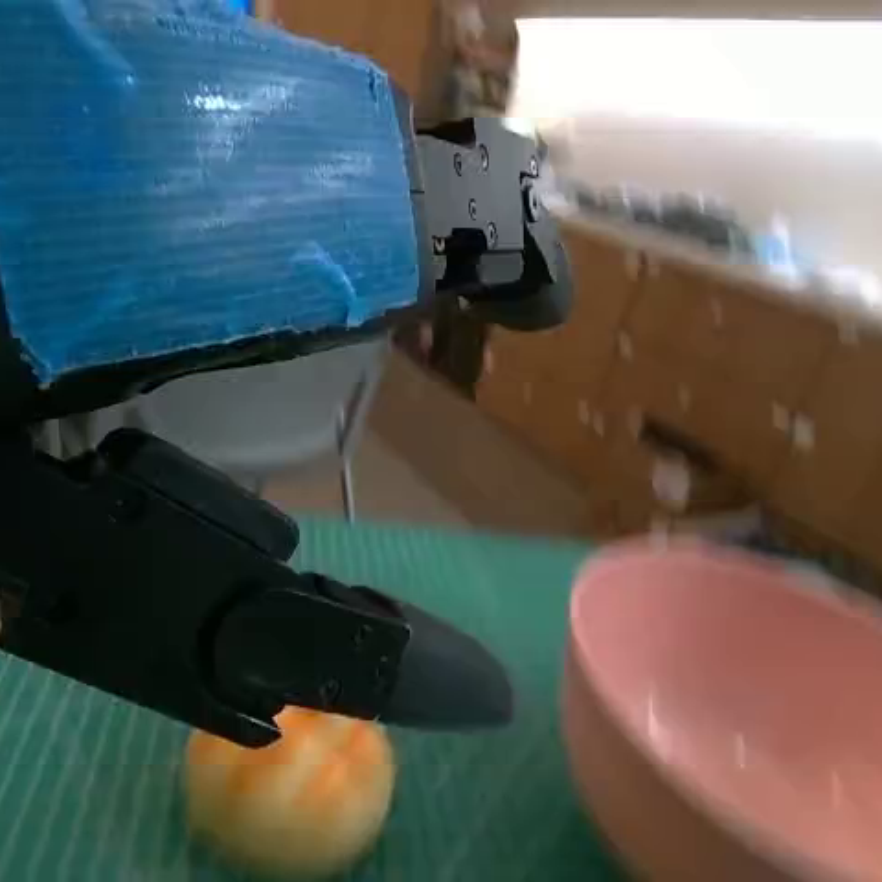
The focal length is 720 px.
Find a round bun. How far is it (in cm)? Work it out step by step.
Position in the image: (289, 796)
Endpoints: (186, 794), (392, 794)
Apparent size = 392 - 186 = 206 px
True size: about 7.3 cm
Distance = focal length * true size / apparent size = 720 * 7.3 / 206 = 25.5 cm
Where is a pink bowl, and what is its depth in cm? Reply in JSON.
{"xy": [781, 706], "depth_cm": 36.1}
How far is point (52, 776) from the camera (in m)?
0.264
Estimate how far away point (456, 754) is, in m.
0.323
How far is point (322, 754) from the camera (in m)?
0.252
